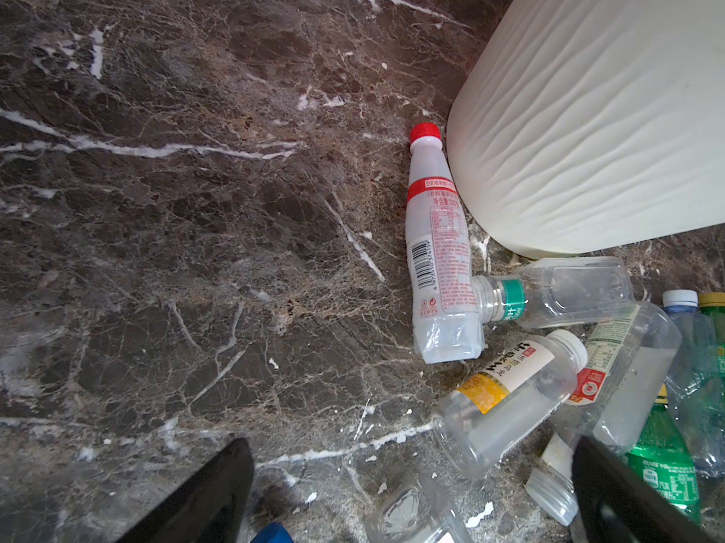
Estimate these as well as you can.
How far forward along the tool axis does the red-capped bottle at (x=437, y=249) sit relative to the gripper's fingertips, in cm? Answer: 17
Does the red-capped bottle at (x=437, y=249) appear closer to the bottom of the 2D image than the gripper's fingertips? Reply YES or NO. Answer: NO
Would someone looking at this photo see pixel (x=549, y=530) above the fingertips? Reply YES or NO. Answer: NO
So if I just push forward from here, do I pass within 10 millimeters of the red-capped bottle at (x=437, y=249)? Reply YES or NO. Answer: NO
